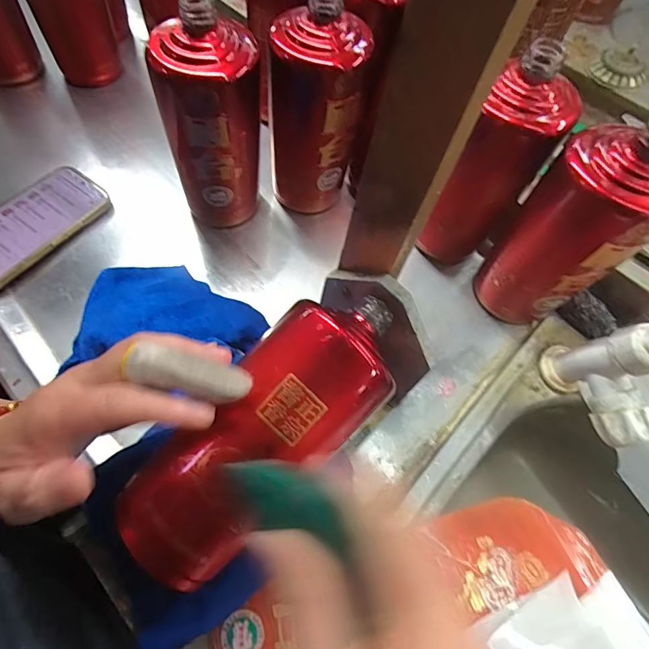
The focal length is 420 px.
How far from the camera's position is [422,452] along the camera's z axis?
0.361 metres

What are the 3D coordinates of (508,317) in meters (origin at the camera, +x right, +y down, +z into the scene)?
(0.173, -0.007, 0.410)

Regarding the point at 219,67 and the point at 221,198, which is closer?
the point at 219,67

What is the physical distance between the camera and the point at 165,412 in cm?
20.3

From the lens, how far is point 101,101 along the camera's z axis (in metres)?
0.492

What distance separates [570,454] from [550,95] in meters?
0.337

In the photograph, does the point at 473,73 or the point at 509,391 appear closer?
the point at 473,73

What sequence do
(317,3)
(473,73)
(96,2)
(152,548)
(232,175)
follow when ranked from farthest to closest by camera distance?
(96,2)
(232,175)
(317,3)
(152,548)
(473,73)

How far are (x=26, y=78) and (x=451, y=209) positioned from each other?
1.635ft

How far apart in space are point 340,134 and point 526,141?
14.7cm

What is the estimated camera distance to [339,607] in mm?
167

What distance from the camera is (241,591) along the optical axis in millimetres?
266

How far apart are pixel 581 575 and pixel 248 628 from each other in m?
0.238

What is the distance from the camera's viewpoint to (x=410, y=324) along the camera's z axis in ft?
0.913

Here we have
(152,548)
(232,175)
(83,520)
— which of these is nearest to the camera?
(152,548)

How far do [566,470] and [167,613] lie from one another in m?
0.390

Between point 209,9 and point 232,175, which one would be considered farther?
point 232,175

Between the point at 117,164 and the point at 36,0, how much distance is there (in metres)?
0.226

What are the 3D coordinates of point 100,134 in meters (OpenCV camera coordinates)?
(-0.264, -0.225, 0.472)

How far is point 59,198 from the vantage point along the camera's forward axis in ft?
1.316

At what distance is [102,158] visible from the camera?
457 mm

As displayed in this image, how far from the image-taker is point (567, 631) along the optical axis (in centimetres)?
30.3

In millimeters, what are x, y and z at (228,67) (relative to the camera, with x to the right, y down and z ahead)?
(-70, -187, 292)
